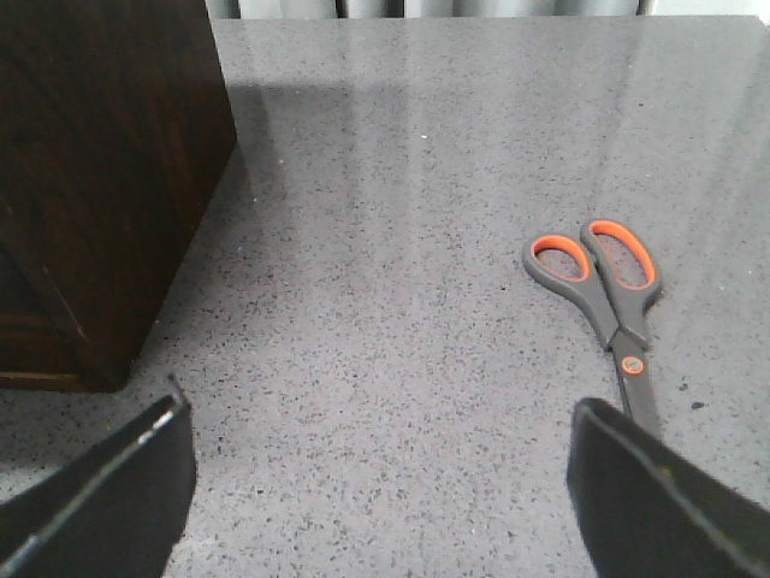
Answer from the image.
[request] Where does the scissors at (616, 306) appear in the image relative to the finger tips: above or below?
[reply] The scissors at (616, 306) appears above the finger tips in the image.
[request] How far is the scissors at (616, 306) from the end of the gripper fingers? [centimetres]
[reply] The scissors at (616, 306) are 25.6cm away.
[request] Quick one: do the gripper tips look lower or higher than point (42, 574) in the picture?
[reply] In the picture, the gripper tips appear higher than point (42, 574).
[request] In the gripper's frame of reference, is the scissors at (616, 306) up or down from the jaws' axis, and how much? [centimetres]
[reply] It's 6.4cm down.
